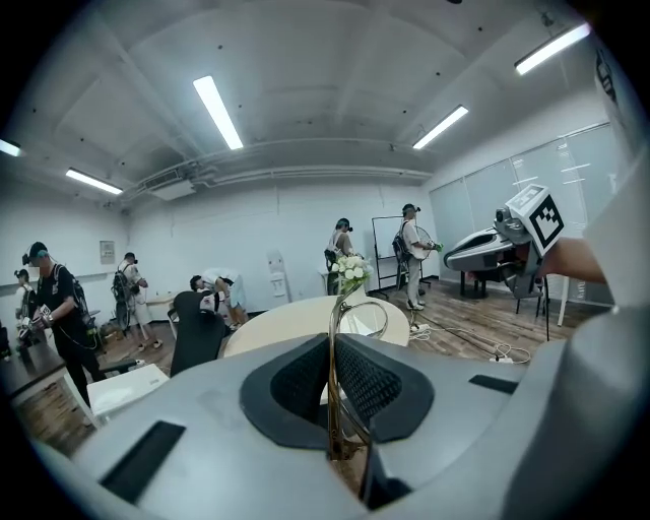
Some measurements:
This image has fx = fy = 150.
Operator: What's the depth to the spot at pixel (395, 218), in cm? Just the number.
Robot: 316.0
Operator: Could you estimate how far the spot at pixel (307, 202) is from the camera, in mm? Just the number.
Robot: 3108
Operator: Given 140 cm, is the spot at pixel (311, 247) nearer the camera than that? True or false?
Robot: False.
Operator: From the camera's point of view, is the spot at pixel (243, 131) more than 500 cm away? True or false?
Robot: False.
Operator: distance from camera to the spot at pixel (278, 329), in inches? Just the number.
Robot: 31.1
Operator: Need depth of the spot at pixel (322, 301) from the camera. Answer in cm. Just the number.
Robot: 120.4
